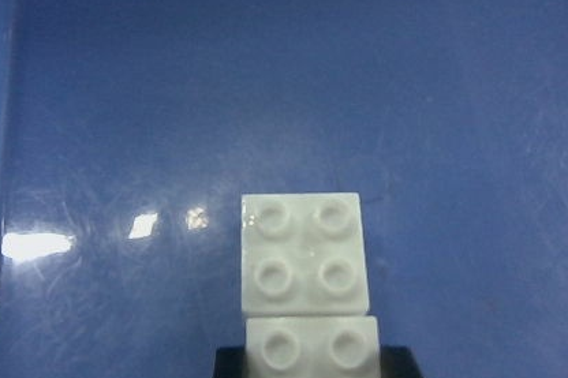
depth of the block at (305, 266): 0.162 metres
the block at (305, 266) aperture needed: 0.031 metres
